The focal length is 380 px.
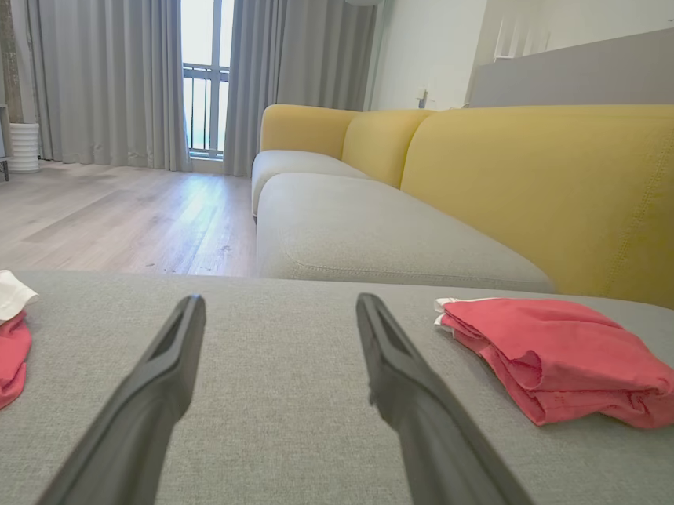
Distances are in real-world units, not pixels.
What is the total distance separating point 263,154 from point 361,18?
1809 mm

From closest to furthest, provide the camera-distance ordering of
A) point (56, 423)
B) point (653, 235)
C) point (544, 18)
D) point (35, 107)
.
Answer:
point (56, 423)
point (653, 235)
point (544, 18)
point (35, 107)

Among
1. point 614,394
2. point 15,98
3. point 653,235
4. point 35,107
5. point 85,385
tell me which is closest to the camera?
point 85,385

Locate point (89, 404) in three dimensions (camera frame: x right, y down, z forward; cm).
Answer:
(-16.7, 10.3, 23.1)

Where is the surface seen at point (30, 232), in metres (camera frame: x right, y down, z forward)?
(-1.353, -0.096, 1.511)

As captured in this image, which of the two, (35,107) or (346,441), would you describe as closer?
(346,441)

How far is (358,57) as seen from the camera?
11.819 feet

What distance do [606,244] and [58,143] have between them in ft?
13.355

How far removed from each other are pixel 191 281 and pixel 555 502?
15.54 inches

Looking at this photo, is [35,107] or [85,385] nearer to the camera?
[85,385]

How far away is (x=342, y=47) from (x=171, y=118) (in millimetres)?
1666

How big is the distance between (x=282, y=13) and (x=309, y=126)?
1.308 m

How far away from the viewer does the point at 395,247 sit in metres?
0.783

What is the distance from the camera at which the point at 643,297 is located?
2.552ft

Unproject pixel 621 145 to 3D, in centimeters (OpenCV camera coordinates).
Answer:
(51.9, -19.6, 78.3)

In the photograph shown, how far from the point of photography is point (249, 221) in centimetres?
218.2

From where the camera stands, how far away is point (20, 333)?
282 millimetres

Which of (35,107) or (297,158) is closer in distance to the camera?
(297,158)

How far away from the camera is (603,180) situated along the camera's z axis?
31.34 inches

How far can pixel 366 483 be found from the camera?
220 millimetres

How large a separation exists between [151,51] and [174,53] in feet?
0.666

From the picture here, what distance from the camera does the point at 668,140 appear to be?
0.725 m

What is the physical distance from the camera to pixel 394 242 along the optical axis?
801 millimetres
